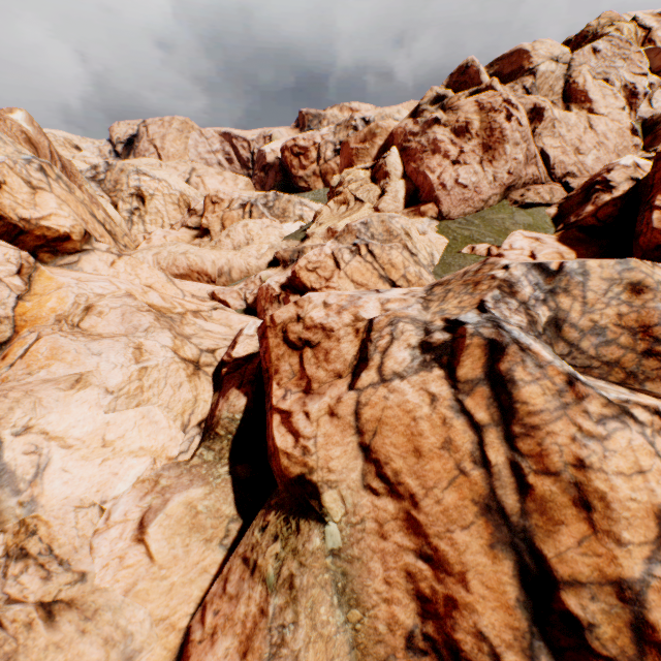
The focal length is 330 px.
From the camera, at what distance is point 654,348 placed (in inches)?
233

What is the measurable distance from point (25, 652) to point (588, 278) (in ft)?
39.7

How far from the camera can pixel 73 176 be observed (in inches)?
901

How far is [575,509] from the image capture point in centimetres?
511

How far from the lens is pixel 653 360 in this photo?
5844 millimetres

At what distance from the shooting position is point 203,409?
10.4 meters

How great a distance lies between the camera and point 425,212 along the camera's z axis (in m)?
17.4

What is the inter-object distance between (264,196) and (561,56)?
2794 cm

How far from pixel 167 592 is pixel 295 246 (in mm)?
15508

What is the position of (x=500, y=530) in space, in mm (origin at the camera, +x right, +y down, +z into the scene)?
(2815, 3312, 5477)

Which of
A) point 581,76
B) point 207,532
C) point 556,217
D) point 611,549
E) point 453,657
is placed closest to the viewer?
point 611,549

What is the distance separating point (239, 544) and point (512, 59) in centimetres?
2786

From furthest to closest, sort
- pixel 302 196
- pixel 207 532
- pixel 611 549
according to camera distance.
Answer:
pixel 302 196
pixel 207 532
pixel 611 549

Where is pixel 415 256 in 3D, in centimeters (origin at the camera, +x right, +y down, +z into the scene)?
(368, -319, 1426)

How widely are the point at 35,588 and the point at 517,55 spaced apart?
1193 inches

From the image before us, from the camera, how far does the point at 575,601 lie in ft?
16.3

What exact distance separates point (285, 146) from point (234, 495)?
80856 millimetres

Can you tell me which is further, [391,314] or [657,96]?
[657,96]

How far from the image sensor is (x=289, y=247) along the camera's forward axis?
61.3ft

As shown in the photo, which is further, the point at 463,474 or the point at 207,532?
the point at 207,532

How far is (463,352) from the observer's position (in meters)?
6.31

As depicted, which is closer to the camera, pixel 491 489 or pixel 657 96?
pixel 491 489

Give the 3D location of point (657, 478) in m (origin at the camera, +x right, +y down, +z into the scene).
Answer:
(4.91, 2.23, 4.97)
